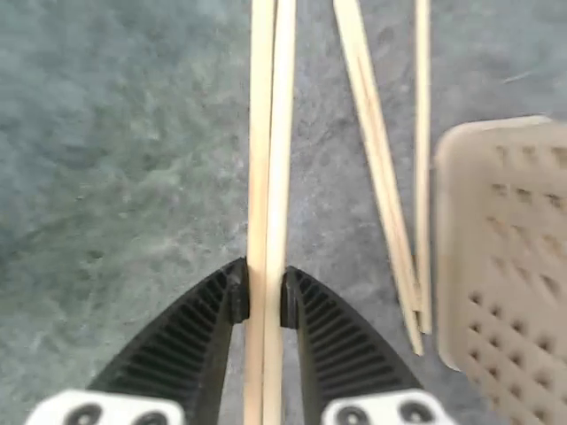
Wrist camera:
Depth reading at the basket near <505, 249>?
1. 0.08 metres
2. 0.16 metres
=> 2
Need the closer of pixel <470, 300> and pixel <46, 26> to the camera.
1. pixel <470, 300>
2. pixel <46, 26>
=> 2
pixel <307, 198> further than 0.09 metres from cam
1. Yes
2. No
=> 1
